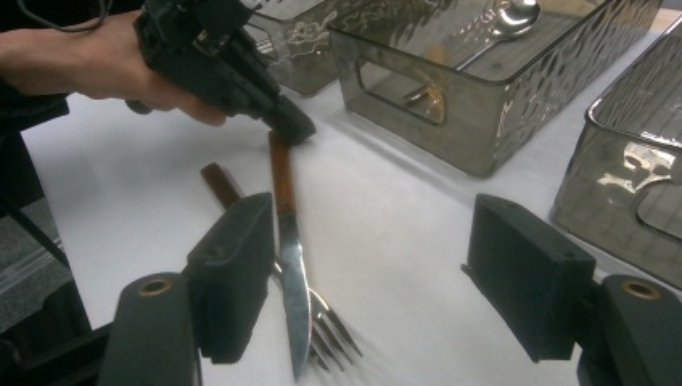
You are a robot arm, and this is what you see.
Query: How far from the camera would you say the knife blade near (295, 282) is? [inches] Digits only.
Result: 8.2
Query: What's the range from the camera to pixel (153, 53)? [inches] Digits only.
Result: 8.5
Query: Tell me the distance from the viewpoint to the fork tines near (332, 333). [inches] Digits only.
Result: 7.4
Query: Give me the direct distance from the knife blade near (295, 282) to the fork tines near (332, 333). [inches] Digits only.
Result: 1.5
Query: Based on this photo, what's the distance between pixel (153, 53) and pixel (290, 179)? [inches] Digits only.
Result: 4.7
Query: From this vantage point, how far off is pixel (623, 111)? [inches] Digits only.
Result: 8.2
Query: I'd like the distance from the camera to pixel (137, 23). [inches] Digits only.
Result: 8.6
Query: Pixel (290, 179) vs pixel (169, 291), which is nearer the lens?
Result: pixel (169, 291)
